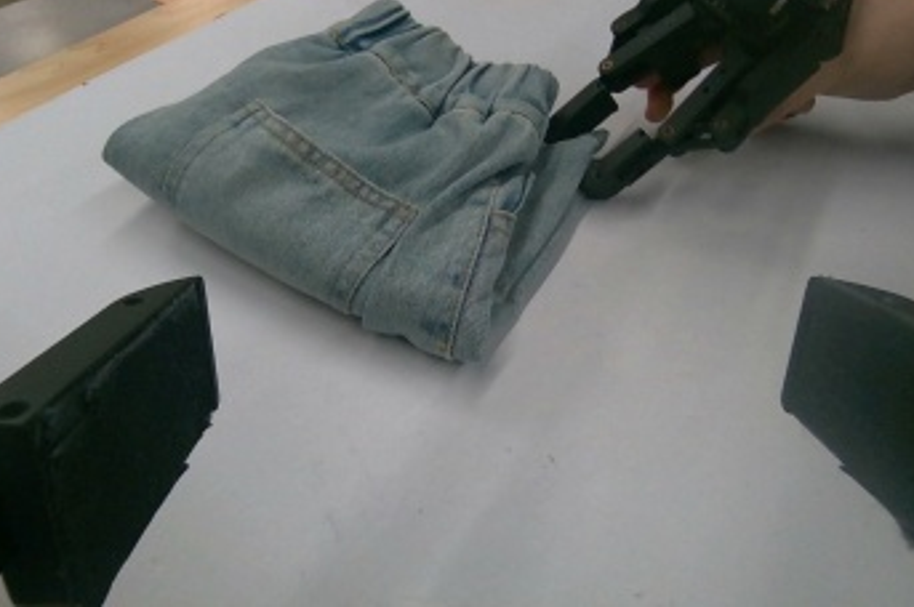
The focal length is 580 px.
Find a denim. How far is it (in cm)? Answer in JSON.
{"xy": [355, 161], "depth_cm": 24.2}
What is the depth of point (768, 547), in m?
0.185
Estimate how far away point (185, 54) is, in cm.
40.2
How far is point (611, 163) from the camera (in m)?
0.282
